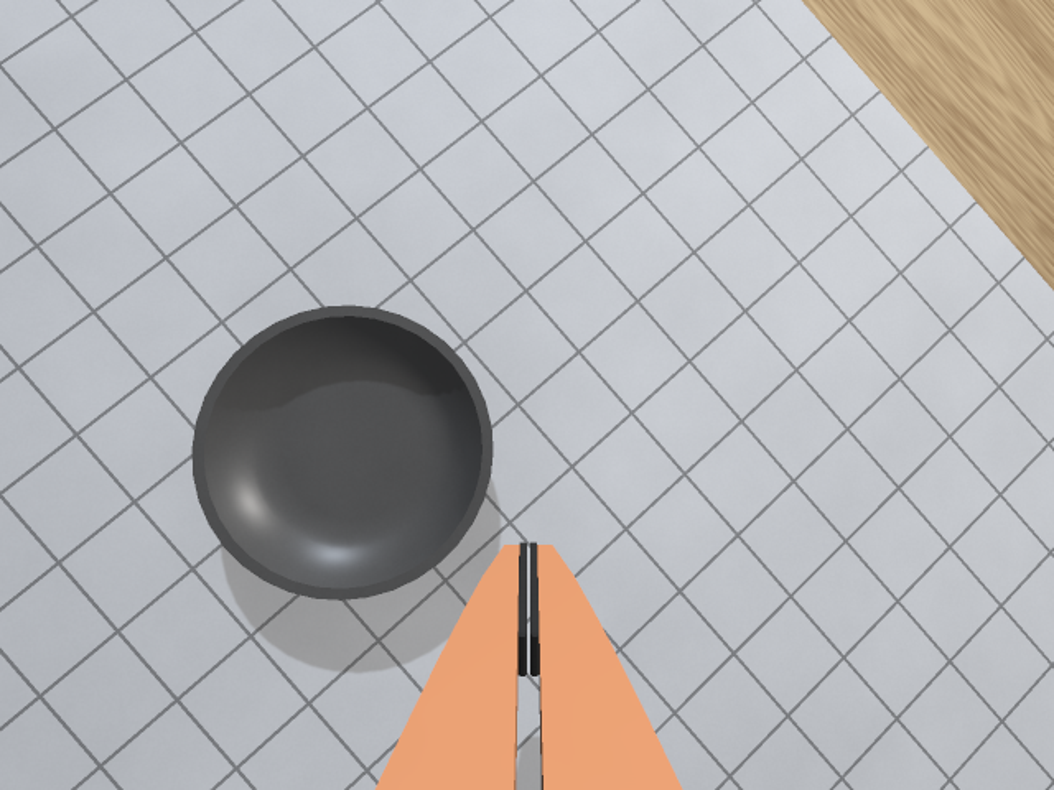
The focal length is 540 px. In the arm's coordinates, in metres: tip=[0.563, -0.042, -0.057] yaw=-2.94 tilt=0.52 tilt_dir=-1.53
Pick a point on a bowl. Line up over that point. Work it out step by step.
Bowl: at (343, 453)
Spot straight below the gripper: (517, 535)
Gap right in the image ≈ -0.050 m
Gap up in the image ≈ 0.025 m
Image right, in the arm's axes = (cos(yaw), sin(yaw)) = (cos(-2.94), sin(-2.94)) = (-0.980, -0.200)
Image up, in the arm's axes = (-sin(yaw), cos(yaw)) = (0.200, -0.980)
Move = gap right × image right + gap up × image up = -0.050 × (-0.980, -0.200) + 0.025 × (0.200, -0.980) = (0.054, -0.014) m
Goal = tip + move = (0.563, -0.042) + (0.054, -0.014) = (0.617, -0.056) m
Distance to move = √(0.054² + (-0.014)²) = 0.056 m
Lined up already (within 0.02 m)? 0.056 ≥ 0.02, so no
